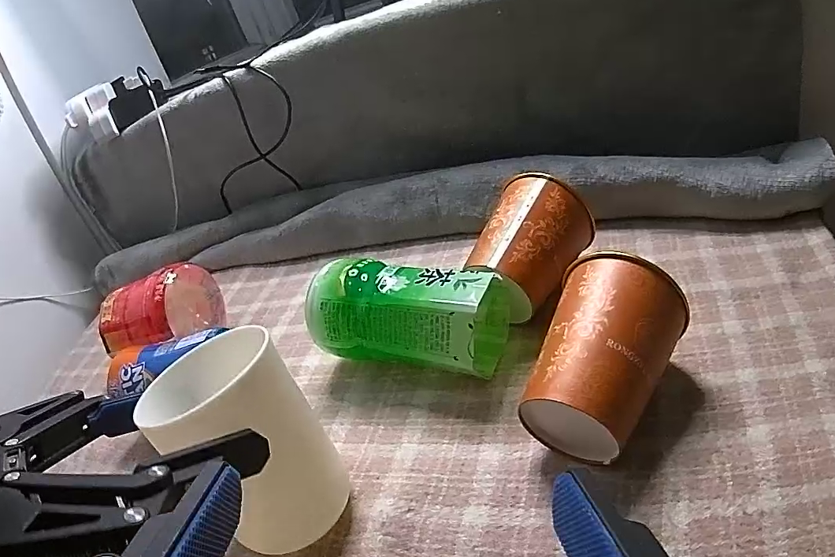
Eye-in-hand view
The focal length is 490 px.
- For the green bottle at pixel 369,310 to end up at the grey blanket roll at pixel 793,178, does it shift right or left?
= right
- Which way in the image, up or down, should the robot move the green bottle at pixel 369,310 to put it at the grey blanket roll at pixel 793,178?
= up
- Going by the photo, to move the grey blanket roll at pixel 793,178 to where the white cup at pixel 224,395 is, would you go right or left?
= left
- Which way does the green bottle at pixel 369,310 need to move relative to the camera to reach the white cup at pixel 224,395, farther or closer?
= closer
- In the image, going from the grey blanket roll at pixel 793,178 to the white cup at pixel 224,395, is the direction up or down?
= down
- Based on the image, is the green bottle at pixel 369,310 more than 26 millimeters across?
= yep
